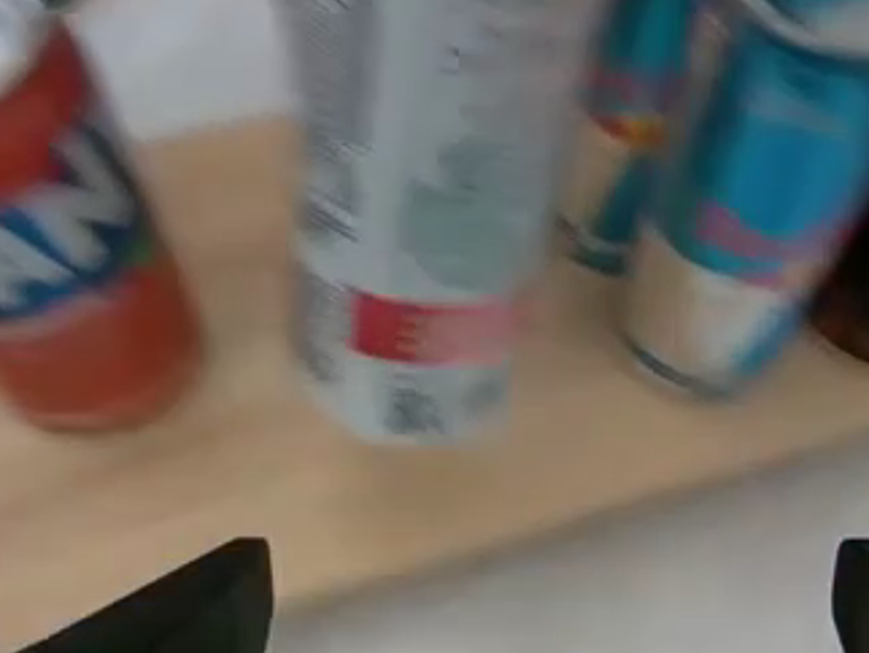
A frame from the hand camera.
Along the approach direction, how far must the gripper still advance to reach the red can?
roughly 9.0 cm
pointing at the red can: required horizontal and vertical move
left by 10.8 cm and up by 4.0 cm
